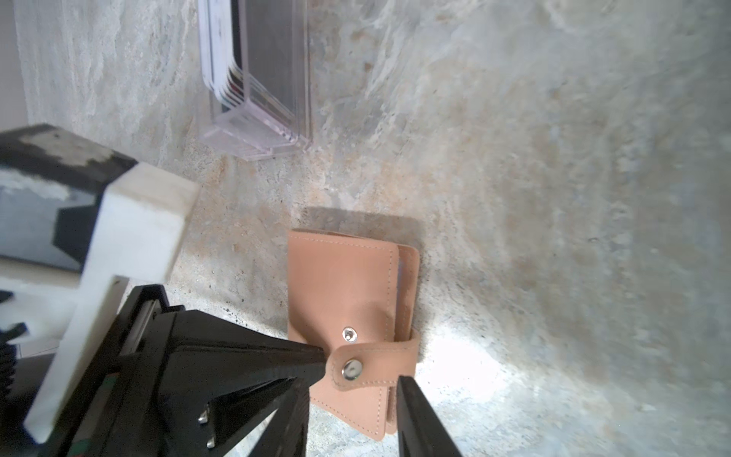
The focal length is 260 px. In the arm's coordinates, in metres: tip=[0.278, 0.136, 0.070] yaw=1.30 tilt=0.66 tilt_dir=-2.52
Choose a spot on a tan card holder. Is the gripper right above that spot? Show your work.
Tan card holder: pixel (351, 280)
Going straight down, the gripper lands at: (377, 363)
Gap right in the picture ≈ -0.021 m
Gap up in the picture ≈ 0.031 m
Picture right, in the arm's axes = (cos(yaw), sin(yaw)) = (cos(1.30), sin(1.30)) = (0.267, 0.964)
Picture up, in the arm's axes = (-sin(yaw), cos(yaw)) = (-0.964, 0.267)
Move = gap right · picture right + gap up · picture up = -0.021 · (0.267, 0.964) + 0.031 · (-0.964, 0.267) = (-0.035, -0.012) m
Target = tip + move = (0.278, 0.136) + (-0.035, -0.012) = (0.243, 0.124) m
Length of the move = √((-0.035)² + (-0.012)²) = 0.037 m
Lined up (within 0.02 m)? 0.037 ≥ 0.02, so no
